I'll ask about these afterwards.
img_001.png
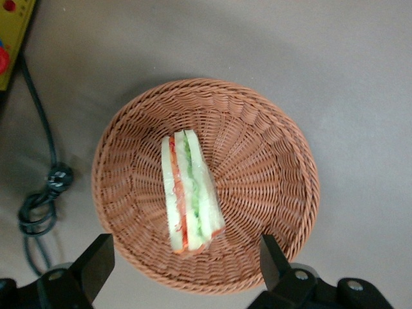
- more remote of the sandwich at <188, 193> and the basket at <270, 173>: The basket
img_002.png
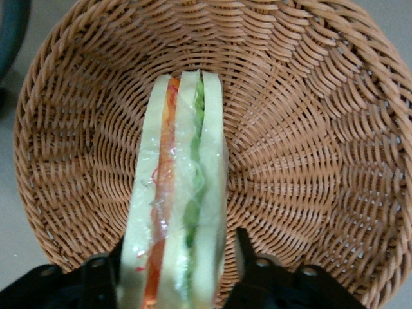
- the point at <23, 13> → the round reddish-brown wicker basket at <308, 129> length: 26.3 centimeters
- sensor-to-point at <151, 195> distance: 12.9 centimeters
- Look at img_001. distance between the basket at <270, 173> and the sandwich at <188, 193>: 12.6 centimeters
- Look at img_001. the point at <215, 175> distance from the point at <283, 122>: 11.5 centimeters
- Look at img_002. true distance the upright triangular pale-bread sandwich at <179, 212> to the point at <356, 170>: 13.5 centimeters
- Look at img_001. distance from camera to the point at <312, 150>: 34.3 centimeters
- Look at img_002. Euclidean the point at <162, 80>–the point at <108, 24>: 5.0 centimeters
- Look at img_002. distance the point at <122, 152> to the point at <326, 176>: 17.1 centimeters
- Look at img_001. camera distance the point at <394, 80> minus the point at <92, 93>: -5.0 centimeters
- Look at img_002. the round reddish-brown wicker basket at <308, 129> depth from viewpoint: 18.7 centimeters
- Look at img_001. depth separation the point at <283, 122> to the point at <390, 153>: 4.3 centimeters
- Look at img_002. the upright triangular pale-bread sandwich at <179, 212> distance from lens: 12.5 centimeters
